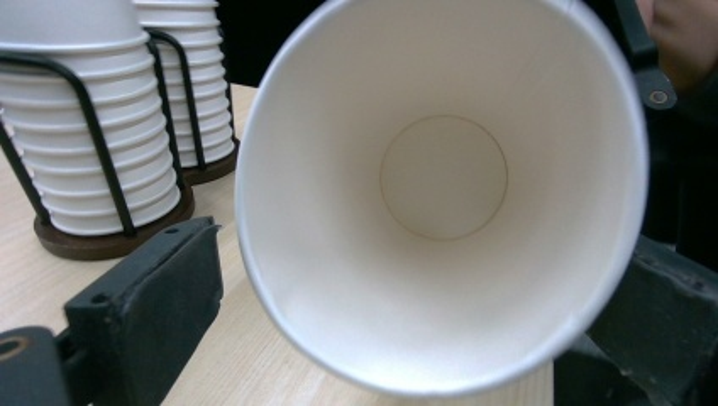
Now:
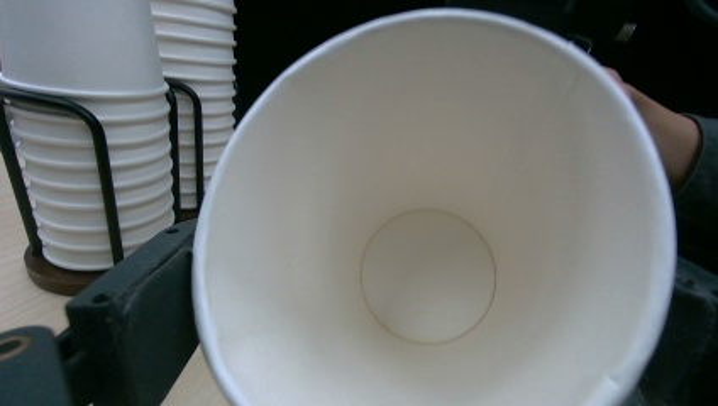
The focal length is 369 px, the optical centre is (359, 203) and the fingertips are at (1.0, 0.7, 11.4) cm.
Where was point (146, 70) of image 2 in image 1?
[120, 18]
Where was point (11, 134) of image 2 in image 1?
out of view
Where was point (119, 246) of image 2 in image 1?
[125, 208]
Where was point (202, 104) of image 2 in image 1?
[187, 53]
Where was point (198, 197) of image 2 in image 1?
[198, 154]
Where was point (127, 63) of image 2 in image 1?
[98, 11]
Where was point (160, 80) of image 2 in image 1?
[137, 28]
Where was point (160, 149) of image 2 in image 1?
[149, 105]
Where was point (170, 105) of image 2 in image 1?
[153, 57]
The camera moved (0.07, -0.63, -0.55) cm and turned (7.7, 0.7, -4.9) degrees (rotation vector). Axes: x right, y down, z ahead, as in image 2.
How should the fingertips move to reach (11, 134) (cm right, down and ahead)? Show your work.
In image 1: out of view, so can't triangulate
Depth by eye ≈ 21.9 cm
Right of the camera ≈ -20.9 cm
Down from the camera ≈ -4.1 cm
From the fingertips = (right, down, depth) - fingertips = (-20.9, -4.1, 21.9) - (1.0, 0.7, 11.4) = (-21.9, -4.8, 10.5) cm
Between the fingers? no
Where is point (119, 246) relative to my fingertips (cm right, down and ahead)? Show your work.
In image 1: (125, 208)
Lens distortion: small
Without the rotation = (125, 208) rotated by (-7.7, -0.7, 4.9) degrees = (115, 238)
Disparity in y = 238 - 246 = -8 px, too small to triangulate
Depth by eye ≈ 24.3 cm
Right of the camera ≈ -16.0 cm
Down from the camera ≈ 2.8 cm
From the fingertips = (right, down, depth) - fingertips = (-16.0, 2.8, 24.3) - (1.0, 0.7, 11.4) = (-17.0, 2.1, 12.9) cm
Between the fingers? no
